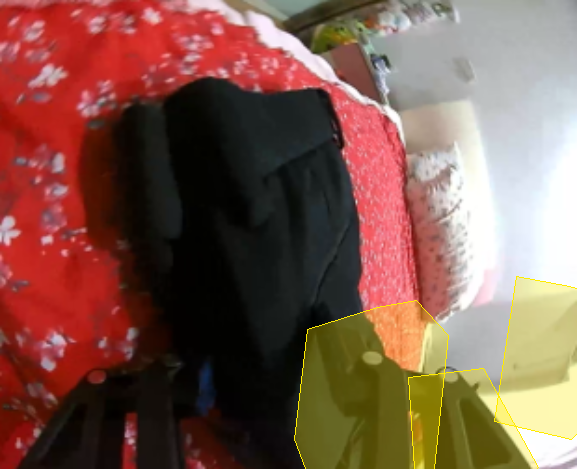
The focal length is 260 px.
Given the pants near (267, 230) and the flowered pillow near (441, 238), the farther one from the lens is the flowered pillow.
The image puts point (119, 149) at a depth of 71 mm.
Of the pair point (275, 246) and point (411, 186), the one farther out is point (411, 186).
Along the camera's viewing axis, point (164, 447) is 40 mm out.
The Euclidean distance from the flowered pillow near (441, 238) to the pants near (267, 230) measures 1099 mm.
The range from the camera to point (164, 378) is 62 mm.
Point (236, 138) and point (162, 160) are 25 mm apart.
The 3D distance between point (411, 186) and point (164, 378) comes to 1117 mm.
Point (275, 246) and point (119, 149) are 65 mm apart.
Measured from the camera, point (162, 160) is 73 mm away.
